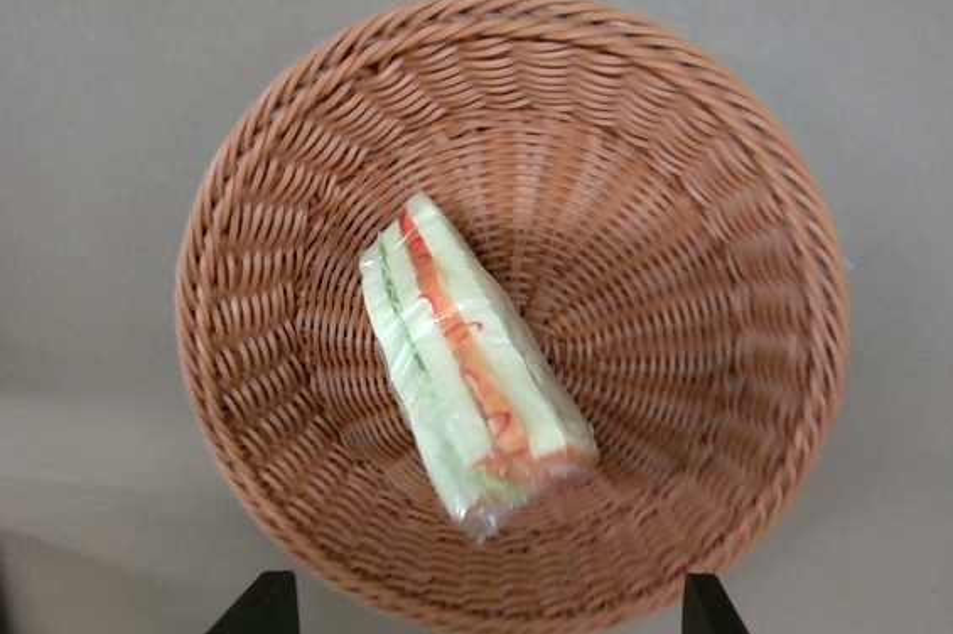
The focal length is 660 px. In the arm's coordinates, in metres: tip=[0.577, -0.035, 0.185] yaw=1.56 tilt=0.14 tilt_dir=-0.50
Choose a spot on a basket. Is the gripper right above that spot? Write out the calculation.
Basket: at (743, 179)
Going straight down, the gripper lands at: (518, 480)
Offset right in the image ≈ 0.088 m
Offset up in the image ≈ 0.095 m
Image right, in the arm's axes = (cos(yaw), sin(yaw)) = (cos(1.56), sin(1.56)) = (0.011, 1.000)
Image up, in the arm's axes = (-sin(yaw), cos(yaw)) = (-1.000, 0.011)
Move = offset right * image right + offset up * image up = 0.088 * (0.011, 1.000) + 0.095 * (-1.000, 0.011) = (-0.094, 0.089) m
Target = tip + move = (0.577, -0.035) + (-0.094, 0.089) = (0.483, 0.054) m
Length of the move = sqrt((-0.094)^2 + 0.089^2) = 0.129 m
Lined up (within 0.02 m)? 0.129 >= 0.02, so no
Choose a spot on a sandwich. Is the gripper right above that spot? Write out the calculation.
Sandwich: at (469, 381)
Going straight down, the gripper lands at: (518, 480)
Offset right in the image ≈ -0.019 m
Offset up in the image ≈ 0.027 m
Image right, in the arm's axes = (cos(yaw), sin(yaw)) = (cos(1.56), sin(1.56)) = (0.011, 1.000)
Image up, in the arm's axes = (-sin(yaw), cos(yaw)) = (-1.000, 0.011)
Move = offset right * image right + offset up * image up = -0.019 * (0.011, 1.000) + 0.027 * (-1.000, 0.011) = (-0.027, -0.019) m
Target = tip + move = (0.577, -0.035) + (-0.027, -0.019) = (0.550, -0.054) m
Length of the move = sqrt((-0.027)^2 + (-0.019)^2) = 0.033 m
Lined up (within 0.02 m)? 0.033 >= 0.02, so no
